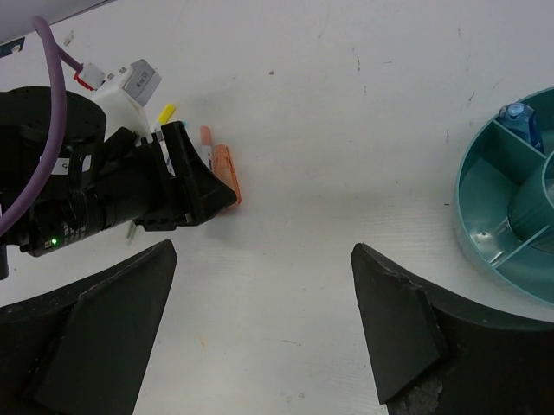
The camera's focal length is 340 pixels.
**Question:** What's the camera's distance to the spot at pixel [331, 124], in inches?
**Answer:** About 15.3 inches

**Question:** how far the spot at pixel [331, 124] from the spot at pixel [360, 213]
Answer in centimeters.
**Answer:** About 11.0 centimeters

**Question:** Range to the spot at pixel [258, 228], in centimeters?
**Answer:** About 39.7 centimeters

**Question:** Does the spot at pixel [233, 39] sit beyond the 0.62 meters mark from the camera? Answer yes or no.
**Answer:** No

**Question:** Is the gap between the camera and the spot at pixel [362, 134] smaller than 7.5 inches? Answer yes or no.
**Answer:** No

